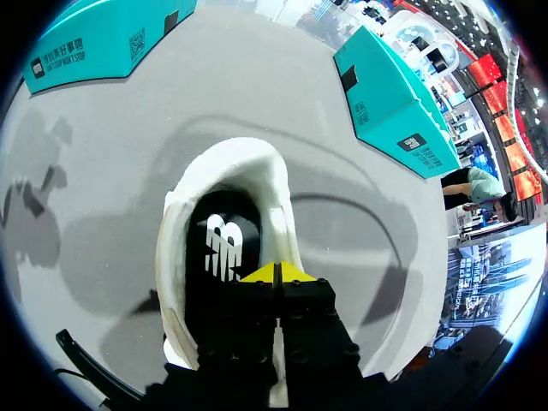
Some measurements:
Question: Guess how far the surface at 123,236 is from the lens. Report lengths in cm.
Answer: Somewhere near 12.8 centimeters.

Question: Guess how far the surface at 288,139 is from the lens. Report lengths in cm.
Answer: Somewhere near 23.3 centimeters.

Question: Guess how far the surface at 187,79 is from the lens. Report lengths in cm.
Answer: Somewhere near 19.1 centimeters.

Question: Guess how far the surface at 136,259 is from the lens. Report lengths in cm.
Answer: Somewhere near 13.0 centimeters.

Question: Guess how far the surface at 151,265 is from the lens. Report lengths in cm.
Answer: Somewhere near 13.5 centimeters.

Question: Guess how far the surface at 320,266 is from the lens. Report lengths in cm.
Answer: Somewhere near 21.0 centimeters.

